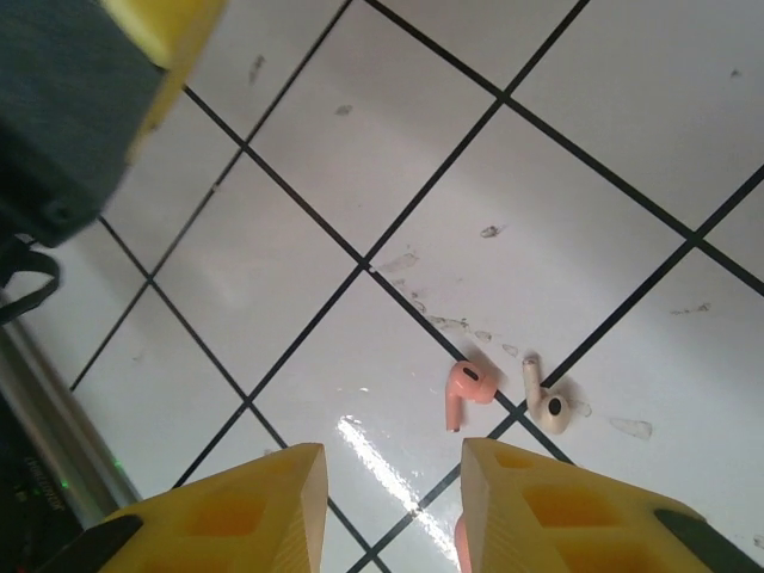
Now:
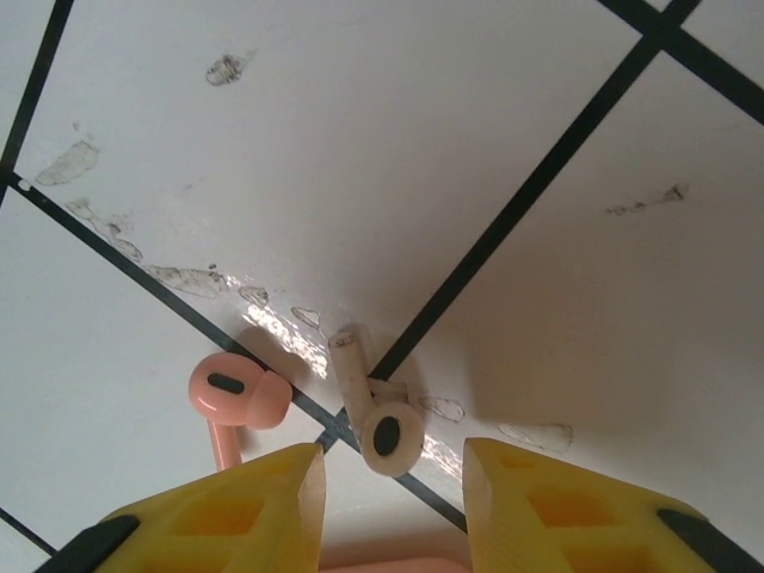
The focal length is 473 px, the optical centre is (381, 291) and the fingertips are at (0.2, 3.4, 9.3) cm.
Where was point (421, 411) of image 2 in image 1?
[567, 407]
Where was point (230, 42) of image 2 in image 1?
[496, 220]
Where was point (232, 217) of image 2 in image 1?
[479, 297]
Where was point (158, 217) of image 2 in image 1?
[439, 293]
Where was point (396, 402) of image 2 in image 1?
[557, 395]
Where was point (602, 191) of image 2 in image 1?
[668, 303]
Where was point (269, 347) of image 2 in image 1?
[485, 364]
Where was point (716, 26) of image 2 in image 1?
[734, 233]
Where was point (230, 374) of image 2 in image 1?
[473, 370]
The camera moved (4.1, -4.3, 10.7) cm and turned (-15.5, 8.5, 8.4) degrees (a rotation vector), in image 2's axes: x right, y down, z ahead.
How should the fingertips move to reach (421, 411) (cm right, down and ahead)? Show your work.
Same point in image 1: (567, 407)
Lens distortion: small
With the camera's turn undone = (567, 407) rotated by (15.5, -8.5, -8.4) degrees = (492, 253)
Shift in y = 253 - 411 = -158 px
Pixels from centre = 253 - 291 = -38 px
Depth = (focal length × move down - pixels from centre × move ahead) / shift = (473 × (-4.3) - (-38) × 10.7) / (-158) = (-2033.9 - (-406.6)) / (-158) = -1627.3 / (-158) = 10.3 cm
Right of the camera = (x - centre x) × depth / focal length = (421 - 381) × 10.3 / 473 = 0.9 cm
Down from the camera = (y - centre y) × depth / focal length = (411 - 291) × 10.3 / 473 = 2.6 cm
From the fingertips = (right, down, depth) - fingertips = (0.9, 2.6, 10.3) - (0.2, 3.4, 9.3) = (0.7, -0.8, 1.0) cm
Between the fingers? maybe
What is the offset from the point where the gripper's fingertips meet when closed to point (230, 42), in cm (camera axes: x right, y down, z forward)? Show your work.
Same point in image 1: (496, 220)
Lens distortion: small
With the camera's turn undone = (496, 220) rotated by (15.5, -8.5, -8.4) degrees = (408, 71)
Shift in x = 408 - 230 = 178 px
Pixels from centre = 408 - 381 = 27 px
Depth = (focal length × move right - pixels from centre × move ahead) / shift = (473 × 4.1 - 27 × 10.7) / 178 = (1939.3 - 288.9) / 178 = 1650.4 / 178 = 9.3 cm
Right of the camera = (x - centre x) × depth / focal length = (230 - 381) × 9.3 / 473 = -3.0 cm
Down from the camera = (y - centre y) × depth / focal length = (42 - 291) × 9.3 / 473 = -4.9 cm
From the fingertips = (right, down, depth) - fingertips = (-3.0, -4.9, 9.3) - (0.2, 3.4, 9.3) = (-3.2, -8.3, 0.0) cm
Between the fingers? no
